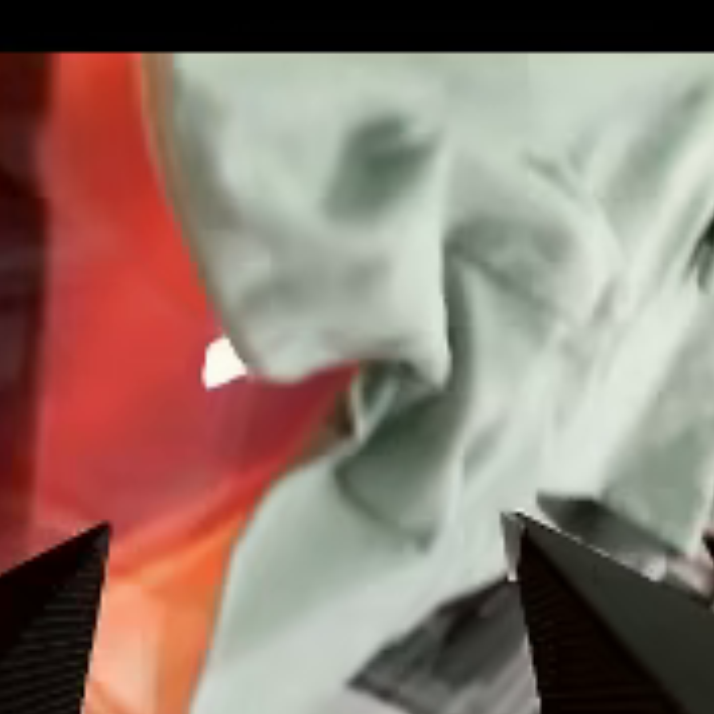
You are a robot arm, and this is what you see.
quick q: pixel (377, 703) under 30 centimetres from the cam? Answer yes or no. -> no
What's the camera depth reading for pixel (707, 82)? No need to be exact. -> approximately 33 centimetres
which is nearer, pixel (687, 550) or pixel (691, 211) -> pixel (691, 211)
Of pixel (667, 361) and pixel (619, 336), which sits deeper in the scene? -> pixel (667, 361)
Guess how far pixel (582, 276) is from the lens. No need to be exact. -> approximately 31 centimetres
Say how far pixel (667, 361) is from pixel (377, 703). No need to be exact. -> approximately 23 centimetres
